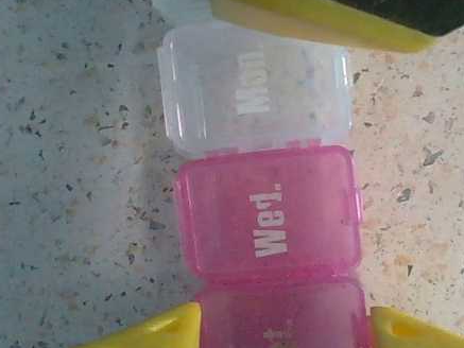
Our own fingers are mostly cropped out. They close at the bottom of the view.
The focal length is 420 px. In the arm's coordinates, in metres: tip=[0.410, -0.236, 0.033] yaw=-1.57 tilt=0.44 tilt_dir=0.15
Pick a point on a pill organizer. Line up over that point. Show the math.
Pill organizer: pixel (265, 213)
Going straight down, the gripper lands at: (285, 332)
Offset right in the picture ≈ -0.004 m
Offset up in the picture ≈ 0.027 m
Picture right, in the arm's axes = (cos(yaw), sin(yaw)) = (cos(-1.57), sin(-1.57)) = (0.001, -1.000)
Picture up, in the arm's axes = (-sin(yaw), cos(yaw)) = (1.000, 0.001)
Move = offset right * picture right + offset up * picture up = -0.004 * (0.001, -1.000) + 0.027 * (1.000, 0.001) = (0.027, 0.004) m
New position = tip + move = (0.410, -0.236) + (0.027, 0.004) = (0.437, -0.232) m
Length of the move = sqrt(0.027^2 + 0.004^2) = 0.027 m
Lined up before moving (within 0.02 m)? 0.027 >= 0.02, so no
